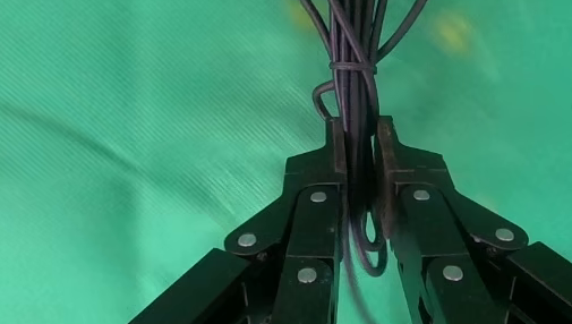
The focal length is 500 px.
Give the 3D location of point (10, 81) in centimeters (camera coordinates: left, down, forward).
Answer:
(9.4, -2.8, 17.5)

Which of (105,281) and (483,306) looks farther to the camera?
(105,281)

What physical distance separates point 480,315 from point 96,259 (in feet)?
0.516

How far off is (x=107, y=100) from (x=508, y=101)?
0.536 feet

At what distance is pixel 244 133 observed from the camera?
193 millimetres

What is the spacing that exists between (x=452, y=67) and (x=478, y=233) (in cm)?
11.6

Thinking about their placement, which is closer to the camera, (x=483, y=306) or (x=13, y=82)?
(x=483, y=306)

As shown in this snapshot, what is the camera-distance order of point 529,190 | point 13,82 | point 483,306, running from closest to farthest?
point 483,306
point 13,82
point 529,190

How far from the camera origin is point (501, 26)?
0.197 meters

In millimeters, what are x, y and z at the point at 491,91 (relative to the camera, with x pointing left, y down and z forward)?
(-89, -31, 205)

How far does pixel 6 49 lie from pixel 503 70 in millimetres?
190

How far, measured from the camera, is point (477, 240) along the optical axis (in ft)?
0.329

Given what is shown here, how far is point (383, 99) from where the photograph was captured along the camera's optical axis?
7.78 inches

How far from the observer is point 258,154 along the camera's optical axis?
0.644 ft

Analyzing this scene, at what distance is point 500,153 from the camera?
21.5cm

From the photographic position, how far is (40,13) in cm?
17.0

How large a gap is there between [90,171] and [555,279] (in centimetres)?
15.8

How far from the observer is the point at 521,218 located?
0.226 metres

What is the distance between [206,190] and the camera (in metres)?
0.198

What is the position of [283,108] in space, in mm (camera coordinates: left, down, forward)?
(1, -21, 192)

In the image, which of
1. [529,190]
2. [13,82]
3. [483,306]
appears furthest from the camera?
[529,190]

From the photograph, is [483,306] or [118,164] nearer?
[483,306]

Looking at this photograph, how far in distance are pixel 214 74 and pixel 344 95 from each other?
0.194ft
